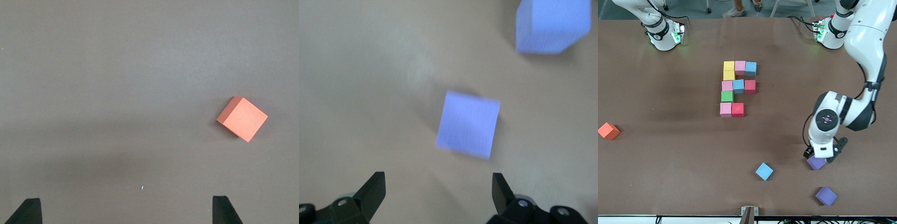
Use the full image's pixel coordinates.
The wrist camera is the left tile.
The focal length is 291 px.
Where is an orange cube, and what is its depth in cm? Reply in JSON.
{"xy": [242, 118], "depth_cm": 53.4}
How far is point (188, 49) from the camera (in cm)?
59.2
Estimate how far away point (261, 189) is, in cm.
59.7
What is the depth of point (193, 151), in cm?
59.8
